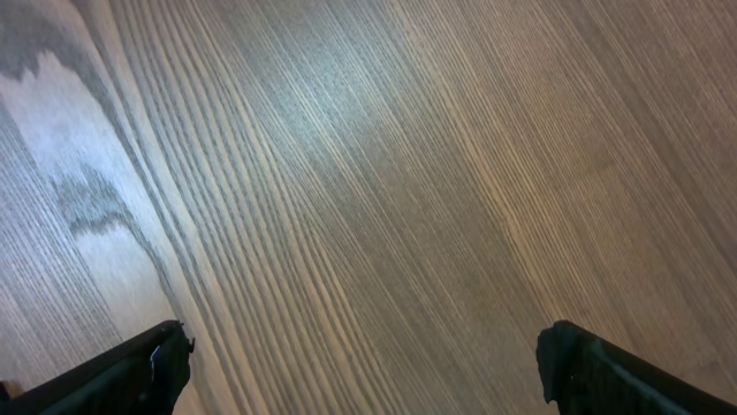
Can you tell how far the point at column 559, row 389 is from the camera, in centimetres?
8.9
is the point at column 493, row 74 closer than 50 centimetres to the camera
yes
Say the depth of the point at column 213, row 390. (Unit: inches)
10.1
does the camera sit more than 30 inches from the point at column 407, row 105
no
